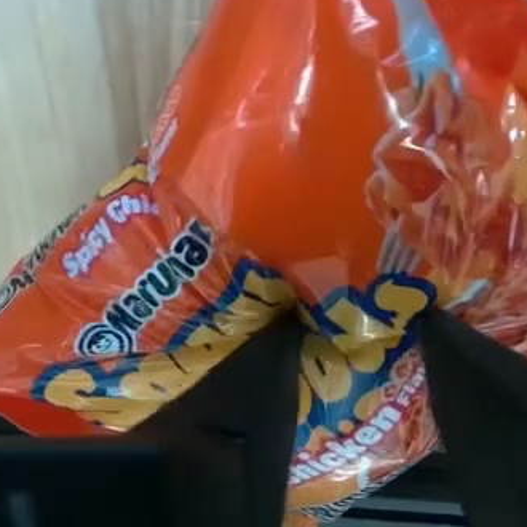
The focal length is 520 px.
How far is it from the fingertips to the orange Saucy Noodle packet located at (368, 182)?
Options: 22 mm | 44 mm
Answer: 44 mm
